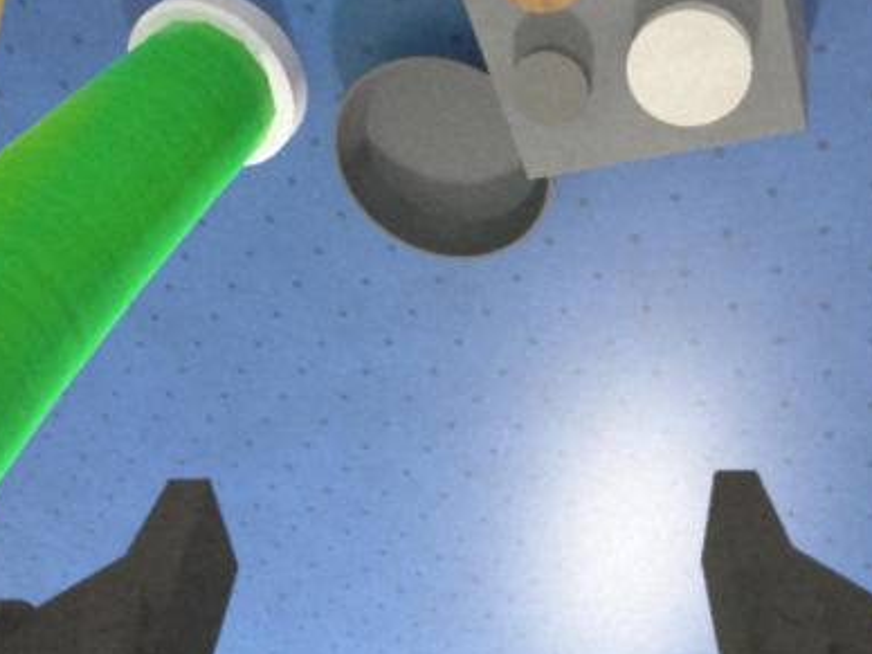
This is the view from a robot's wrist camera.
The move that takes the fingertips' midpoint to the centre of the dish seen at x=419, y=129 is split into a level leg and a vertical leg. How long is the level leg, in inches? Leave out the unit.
6.5

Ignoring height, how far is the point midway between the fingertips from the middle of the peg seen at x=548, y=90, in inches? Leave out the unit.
2.6

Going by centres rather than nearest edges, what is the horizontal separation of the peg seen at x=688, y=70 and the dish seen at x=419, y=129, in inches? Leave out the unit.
5.8

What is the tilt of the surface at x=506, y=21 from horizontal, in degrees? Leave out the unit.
0

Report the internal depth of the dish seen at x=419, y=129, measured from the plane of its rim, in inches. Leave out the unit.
0.8

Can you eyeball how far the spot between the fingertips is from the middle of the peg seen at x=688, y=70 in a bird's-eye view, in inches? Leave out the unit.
1.6

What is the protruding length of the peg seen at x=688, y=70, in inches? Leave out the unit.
0.3

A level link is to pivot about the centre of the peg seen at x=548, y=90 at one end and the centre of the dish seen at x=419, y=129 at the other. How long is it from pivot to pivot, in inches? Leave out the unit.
3.9

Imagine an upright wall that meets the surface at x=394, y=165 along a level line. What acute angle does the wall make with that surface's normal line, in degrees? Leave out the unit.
0

